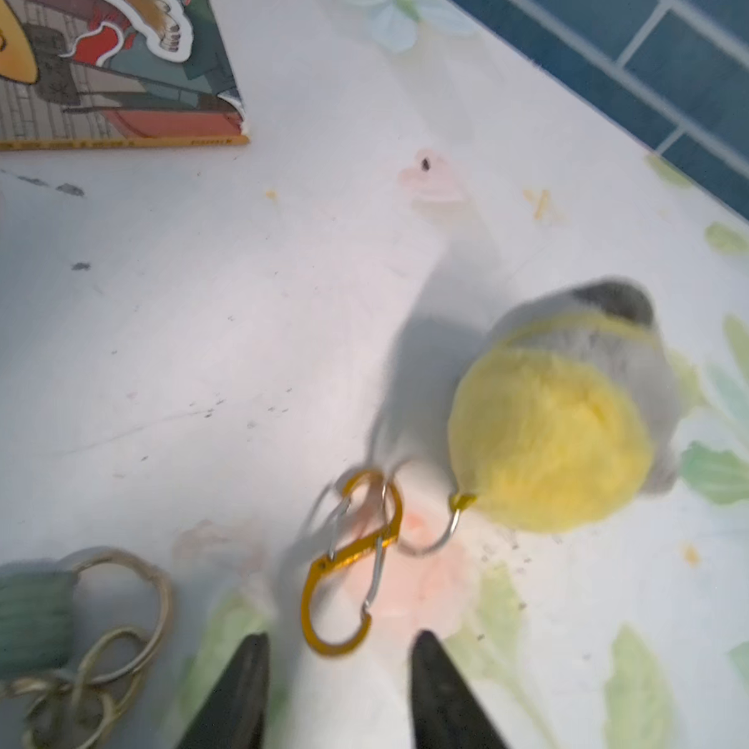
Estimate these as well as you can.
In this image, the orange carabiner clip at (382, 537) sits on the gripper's right.
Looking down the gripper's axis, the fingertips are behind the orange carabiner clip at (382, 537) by 0.039 meters.
